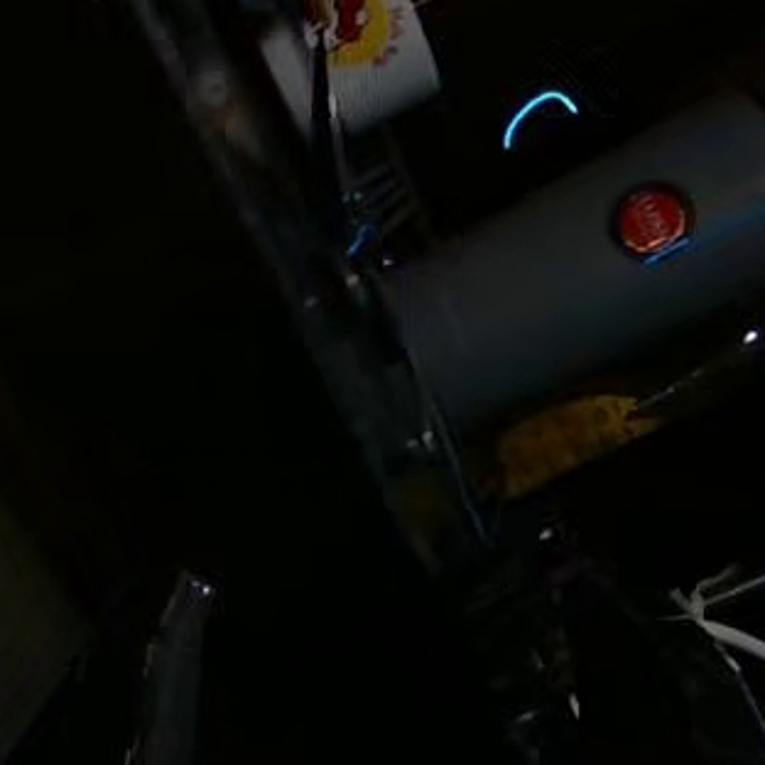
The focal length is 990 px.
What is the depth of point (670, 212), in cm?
61.7
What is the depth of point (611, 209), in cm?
63.3
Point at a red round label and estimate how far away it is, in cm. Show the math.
Location: (650, 219)
Endpoints: (616, 221), (687, 221)
Size in pixels = 687 - 616 = 71 px
True size: about 4.3 cm
Depth = focal length * true size / size in pixels = 990 * 4.3 / 71 = 60.0 cm
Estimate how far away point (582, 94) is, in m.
0.756
